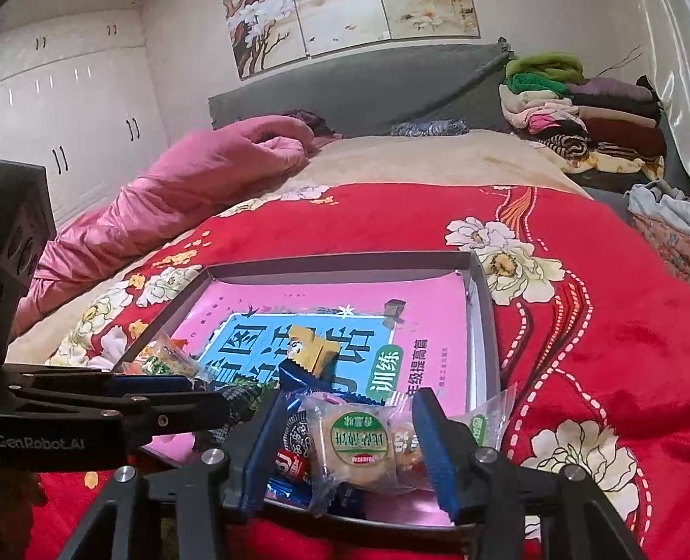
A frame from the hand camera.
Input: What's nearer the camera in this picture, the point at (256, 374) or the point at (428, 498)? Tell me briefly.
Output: It looks like the point at (428, 498) is nearer.
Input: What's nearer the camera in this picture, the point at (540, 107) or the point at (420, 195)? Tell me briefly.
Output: It looks like the point at (420, 195) is nearer.
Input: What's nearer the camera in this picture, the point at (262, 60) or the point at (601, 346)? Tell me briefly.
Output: It looks like the point at (601, 346) is nearer.
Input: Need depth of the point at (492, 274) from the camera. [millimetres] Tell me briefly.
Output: Approximately 272 millimeters.
